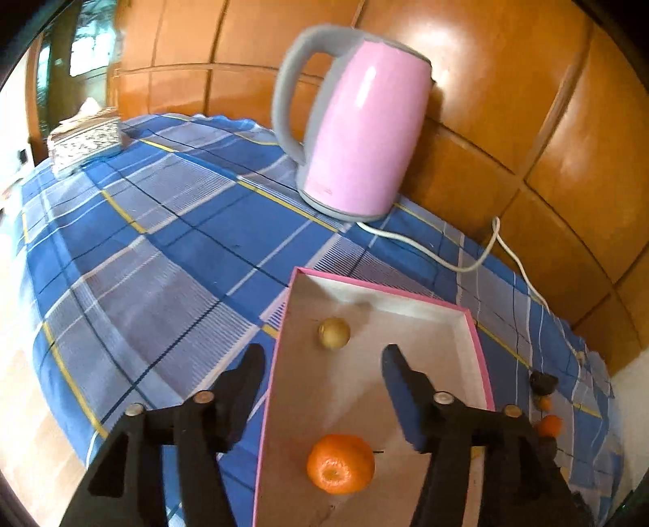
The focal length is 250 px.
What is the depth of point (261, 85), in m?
0.434
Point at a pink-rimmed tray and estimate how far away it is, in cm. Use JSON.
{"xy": [481, 357], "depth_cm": 19.7}
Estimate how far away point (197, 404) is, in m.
0.066
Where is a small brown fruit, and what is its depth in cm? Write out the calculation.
Pixel: (334, 333)
Opposite edges: (317, 334), (350, 334)
Size in pixels = 350 − 317 = 33 px
Actual size ≈ 2.5 cm
Depth = focal length × actual size ÷ size in pixels = 250 × 2.5 ÷ 33 = 18.9 cm
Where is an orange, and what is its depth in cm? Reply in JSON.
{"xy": [340, 463], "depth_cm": 11.1}
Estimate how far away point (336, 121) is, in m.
0.238
